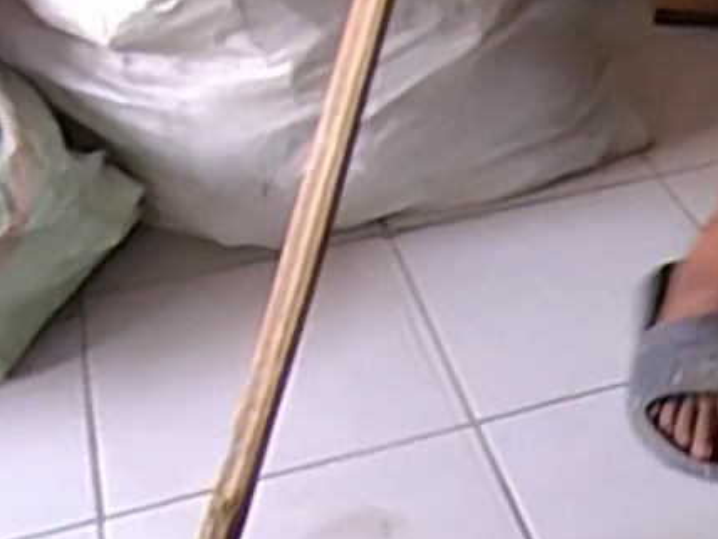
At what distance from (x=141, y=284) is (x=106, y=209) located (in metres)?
0.15

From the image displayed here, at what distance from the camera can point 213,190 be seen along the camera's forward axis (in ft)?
3.71

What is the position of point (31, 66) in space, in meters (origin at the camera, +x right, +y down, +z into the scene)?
(-0.269, -0.168, 1.088)

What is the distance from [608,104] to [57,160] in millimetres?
534

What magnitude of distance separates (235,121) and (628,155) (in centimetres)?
43.2

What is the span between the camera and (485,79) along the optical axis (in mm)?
1083

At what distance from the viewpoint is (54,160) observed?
0.99 metres

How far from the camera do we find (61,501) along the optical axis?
964 mm

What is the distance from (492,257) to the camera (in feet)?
3.89

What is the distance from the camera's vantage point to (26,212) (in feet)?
3.19

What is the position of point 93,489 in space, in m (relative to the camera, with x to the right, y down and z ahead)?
(-0.203, 0.175, 0.965)

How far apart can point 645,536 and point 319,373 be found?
1.011 ft

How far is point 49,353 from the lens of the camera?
108.0cm

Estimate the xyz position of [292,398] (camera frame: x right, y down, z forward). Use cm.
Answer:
(-4.9, 10.5, 96.2)

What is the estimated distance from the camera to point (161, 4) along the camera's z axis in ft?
3.19

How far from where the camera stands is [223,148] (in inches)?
43.24
